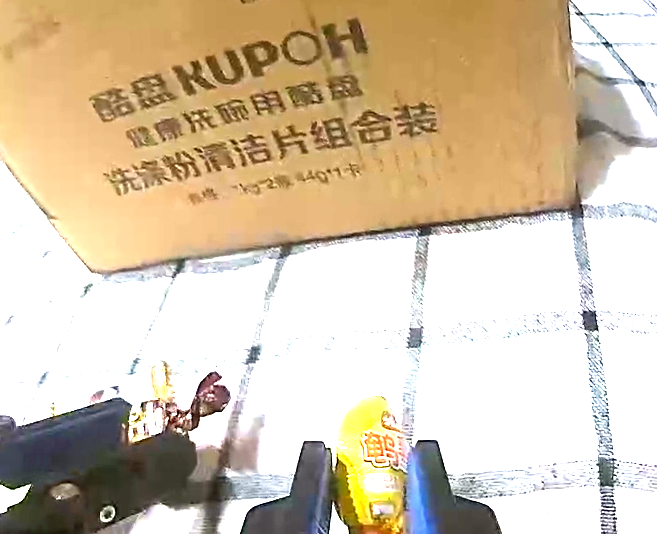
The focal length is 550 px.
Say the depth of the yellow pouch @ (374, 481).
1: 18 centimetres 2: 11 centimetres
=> 2
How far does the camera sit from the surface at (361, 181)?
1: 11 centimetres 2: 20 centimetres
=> 2
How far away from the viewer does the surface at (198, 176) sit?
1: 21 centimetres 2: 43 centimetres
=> 1
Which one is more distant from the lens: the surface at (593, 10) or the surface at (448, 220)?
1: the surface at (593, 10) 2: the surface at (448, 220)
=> 1
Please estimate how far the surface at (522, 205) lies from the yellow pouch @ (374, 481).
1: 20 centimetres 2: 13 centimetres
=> 2
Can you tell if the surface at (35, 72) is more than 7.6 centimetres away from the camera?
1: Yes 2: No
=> 1
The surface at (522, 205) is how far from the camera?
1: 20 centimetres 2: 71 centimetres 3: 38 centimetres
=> 1
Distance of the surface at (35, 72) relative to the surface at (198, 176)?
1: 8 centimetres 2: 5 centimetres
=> 1
